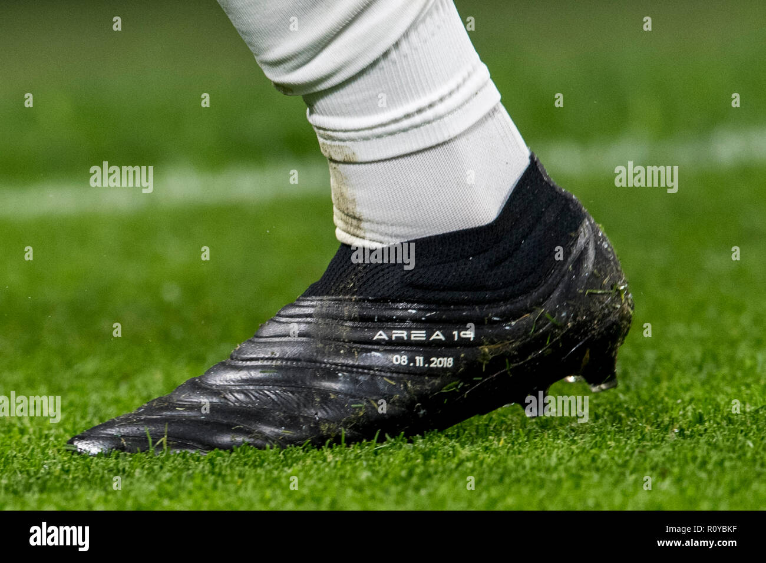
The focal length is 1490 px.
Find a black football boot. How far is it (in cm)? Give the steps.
Position in the image: (410, 339)
Edges: (81, 450), (617, 262)
Size in pixels = √((617 − 81)² + (450 − 262)²) = 568 px
Physical size ≈ 28.0 cm
Distance = focal length × physical size / size in pixels = 1490 × 28.0 / 568 = 73.5 cm
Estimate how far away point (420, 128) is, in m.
0.709
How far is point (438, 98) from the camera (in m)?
0.704
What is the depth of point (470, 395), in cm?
73.8
